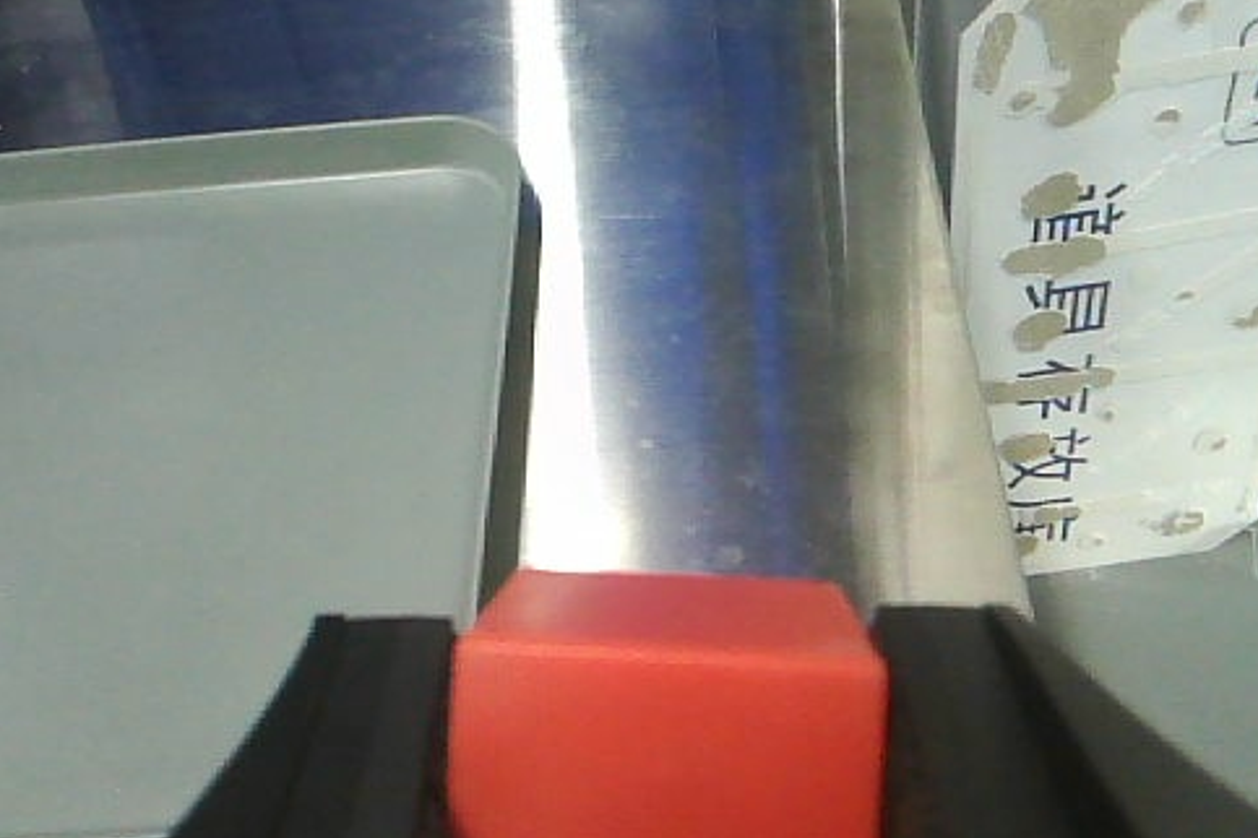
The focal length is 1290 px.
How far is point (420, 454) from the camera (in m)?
0.357
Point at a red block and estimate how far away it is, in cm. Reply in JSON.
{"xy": [665, 758], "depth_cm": 9.6}
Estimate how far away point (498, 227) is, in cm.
41.8
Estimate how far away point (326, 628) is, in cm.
10.5
